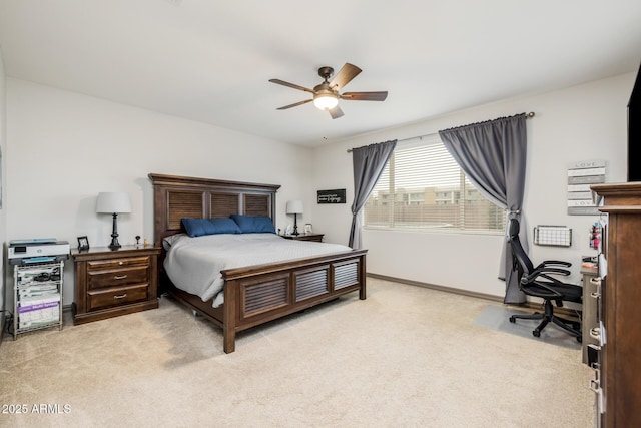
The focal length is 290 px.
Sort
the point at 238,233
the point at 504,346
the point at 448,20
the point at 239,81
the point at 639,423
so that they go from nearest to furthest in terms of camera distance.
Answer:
1. the point at 639,423
2. the point at 448,20
3. the point at 504,346
4. the point at 239,81
5. the point at 238,233

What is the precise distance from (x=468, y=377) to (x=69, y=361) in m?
3.12

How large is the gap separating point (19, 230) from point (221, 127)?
2933 mm

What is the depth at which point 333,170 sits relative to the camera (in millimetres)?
6039

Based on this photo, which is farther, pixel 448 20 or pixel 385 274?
pixel 385 274

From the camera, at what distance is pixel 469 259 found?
165 inches

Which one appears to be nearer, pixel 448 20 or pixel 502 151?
pixel 448 20

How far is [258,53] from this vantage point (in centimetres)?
269

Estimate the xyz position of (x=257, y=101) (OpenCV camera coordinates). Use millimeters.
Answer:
(-823, -1475, 3826)

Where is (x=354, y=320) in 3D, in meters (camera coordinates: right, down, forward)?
(0.38, 1.19, 3.25)

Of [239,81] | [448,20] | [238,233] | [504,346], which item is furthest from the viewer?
[238,233]

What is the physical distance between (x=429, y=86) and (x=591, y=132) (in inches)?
73.2

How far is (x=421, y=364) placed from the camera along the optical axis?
7.64ft

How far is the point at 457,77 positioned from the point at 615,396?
312cm

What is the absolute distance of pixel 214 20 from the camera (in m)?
2.27

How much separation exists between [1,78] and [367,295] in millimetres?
4699

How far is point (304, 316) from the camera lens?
338 centimetres

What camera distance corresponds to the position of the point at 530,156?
11.9 ft

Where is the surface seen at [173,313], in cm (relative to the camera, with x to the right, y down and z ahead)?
(-174, 118, 346)

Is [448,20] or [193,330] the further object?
[193,330]

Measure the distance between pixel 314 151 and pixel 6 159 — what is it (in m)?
4.73

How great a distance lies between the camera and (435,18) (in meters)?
2.21

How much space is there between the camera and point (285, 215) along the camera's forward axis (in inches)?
237
